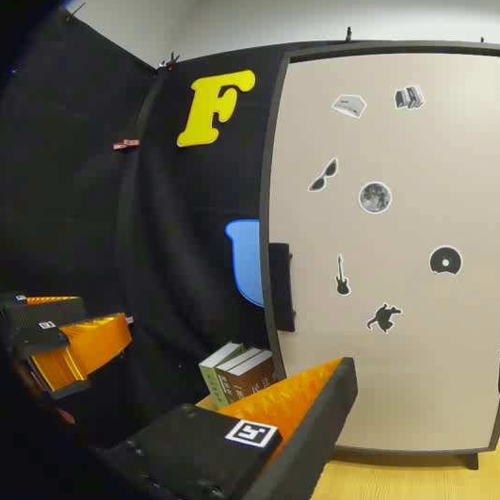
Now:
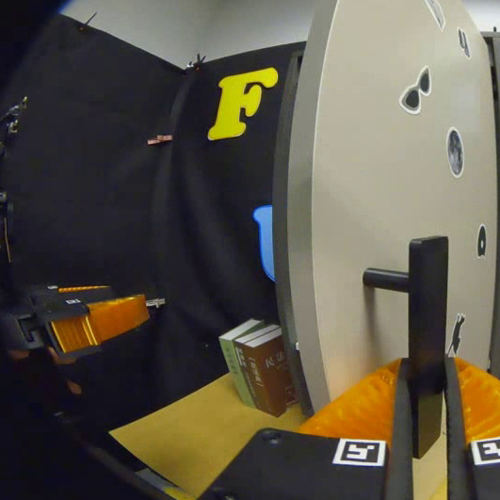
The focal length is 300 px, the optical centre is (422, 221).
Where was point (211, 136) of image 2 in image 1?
[180, 142]
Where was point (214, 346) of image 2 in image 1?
[193, 372]
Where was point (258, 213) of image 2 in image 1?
[231, 228]
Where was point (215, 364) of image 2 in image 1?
[190, 387]
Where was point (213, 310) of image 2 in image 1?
[188, 334]
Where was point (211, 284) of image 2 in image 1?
[182, 303]
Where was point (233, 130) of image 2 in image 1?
[204, 136]
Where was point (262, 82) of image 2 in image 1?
[238, 85]
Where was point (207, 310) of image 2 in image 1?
[182, 334]
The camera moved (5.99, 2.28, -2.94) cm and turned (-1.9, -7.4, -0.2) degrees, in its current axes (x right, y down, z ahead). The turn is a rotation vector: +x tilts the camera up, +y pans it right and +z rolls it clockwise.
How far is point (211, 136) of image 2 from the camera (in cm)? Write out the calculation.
Match in image 1: (180, 142)
Lens distortion: too large to triangulate
Estimated depth ≈ 83.1 cm
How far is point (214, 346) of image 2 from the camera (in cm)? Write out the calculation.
Match in image 1: (193, 372)
Lens distortion: too large to triangulate
Estimated depth ≈ 85.5 cm
